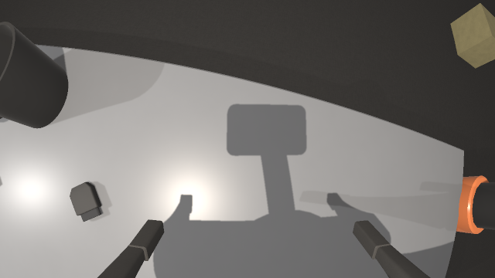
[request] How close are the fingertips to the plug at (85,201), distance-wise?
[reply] around 6.6 inches
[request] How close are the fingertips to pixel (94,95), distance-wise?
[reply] around 8.1 inches
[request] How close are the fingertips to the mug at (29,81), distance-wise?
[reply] around 8.5 inches
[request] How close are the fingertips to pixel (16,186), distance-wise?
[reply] around 10.6 inches
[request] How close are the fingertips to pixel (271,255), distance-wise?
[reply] around 4.2 inches
